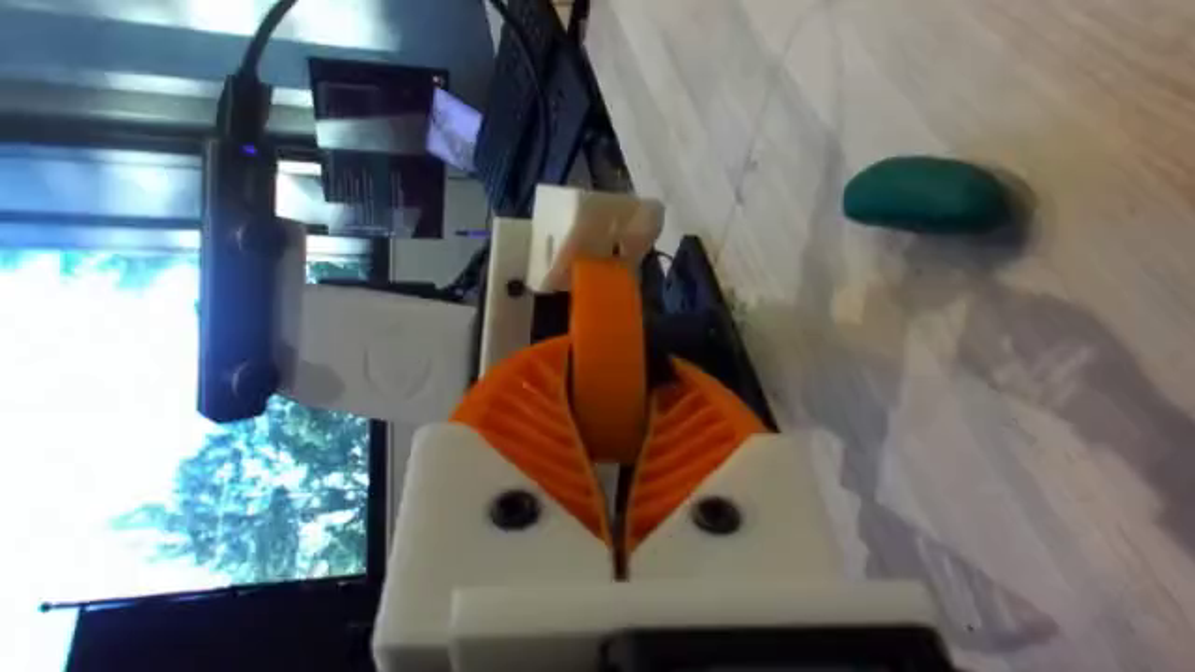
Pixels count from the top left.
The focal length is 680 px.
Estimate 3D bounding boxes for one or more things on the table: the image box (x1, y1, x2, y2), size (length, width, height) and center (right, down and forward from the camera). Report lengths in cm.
green oval object: [844, 157, 1014, 235]; [7.2, 2.8, 3.0]; [14.0, -5.8, 28.3] cm

